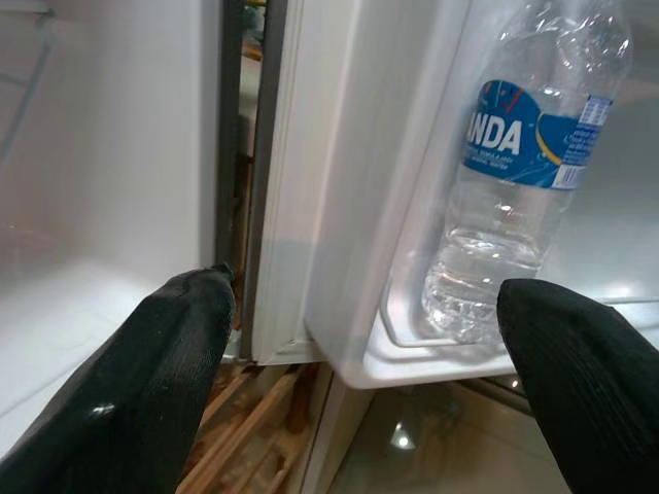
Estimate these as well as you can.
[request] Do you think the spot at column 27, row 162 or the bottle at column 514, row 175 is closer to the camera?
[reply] bottle at column 514, row 175
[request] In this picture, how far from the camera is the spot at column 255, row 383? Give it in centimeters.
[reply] 31.3
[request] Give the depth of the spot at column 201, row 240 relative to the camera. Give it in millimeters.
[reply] 269
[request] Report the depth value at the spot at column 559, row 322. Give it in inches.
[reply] 3.0
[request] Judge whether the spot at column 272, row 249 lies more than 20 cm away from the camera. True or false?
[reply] True.
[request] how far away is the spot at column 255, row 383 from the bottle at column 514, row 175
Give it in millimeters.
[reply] 228
